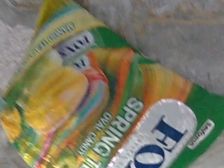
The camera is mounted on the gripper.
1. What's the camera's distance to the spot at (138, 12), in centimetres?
About 23.1 cm.
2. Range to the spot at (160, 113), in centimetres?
About 19.5 cm.
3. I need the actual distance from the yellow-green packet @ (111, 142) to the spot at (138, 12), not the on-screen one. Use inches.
About 3.9 in.
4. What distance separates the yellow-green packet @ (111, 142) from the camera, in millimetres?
About 197 mm.
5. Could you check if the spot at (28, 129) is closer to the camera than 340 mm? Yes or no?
Yes.
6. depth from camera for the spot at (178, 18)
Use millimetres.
About 222 mm.
